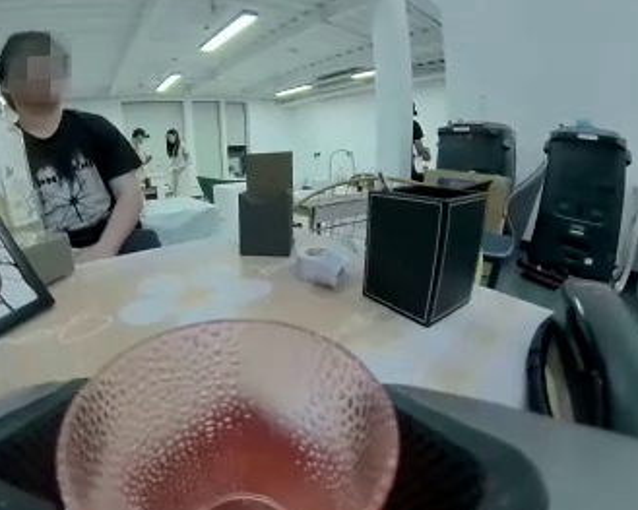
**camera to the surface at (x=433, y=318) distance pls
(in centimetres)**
around 27.8 centimetres

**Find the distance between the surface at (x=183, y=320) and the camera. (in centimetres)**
around 26.5 centimetres

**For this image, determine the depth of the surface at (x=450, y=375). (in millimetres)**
around 219 millimetres

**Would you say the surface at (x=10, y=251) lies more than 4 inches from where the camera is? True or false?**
true

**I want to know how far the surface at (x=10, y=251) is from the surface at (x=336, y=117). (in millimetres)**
around 5033 millimetres

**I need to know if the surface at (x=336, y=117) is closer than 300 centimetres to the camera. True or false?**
false

